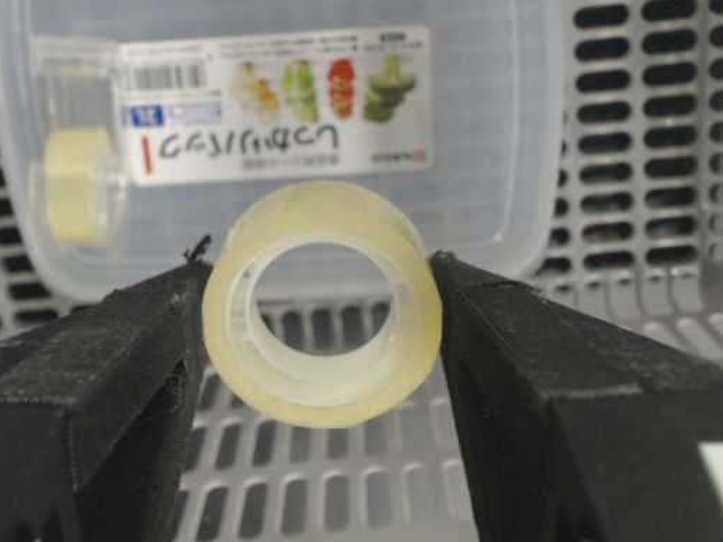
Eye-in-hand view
Tell me the distance between the camera and the fruit label at x=279, y=100. approx. 333 mm
I'm trying to figure out if the point at x=6, y=46 or the light-grey shopping basket at x=654, y=119 is closer to the camera. Which? the point at x=6, y=46
What depth does the camera see the point at x=14, y=538 at? approx. 93 mm
Compute the depth of the point at x=67, y=50 in camera coordinates. approx. 299 mm
Depth-wise, which is further back, the point at x=594, y=129 or the point at x=124, y=10? the point at x=594, y=129
Does the point at x=3, y=493 lie beyond 140 mm of the camera? (Y/N) N
Could you estimate how far the point at x=566, y=170 is from the camera? approx. 422 mm
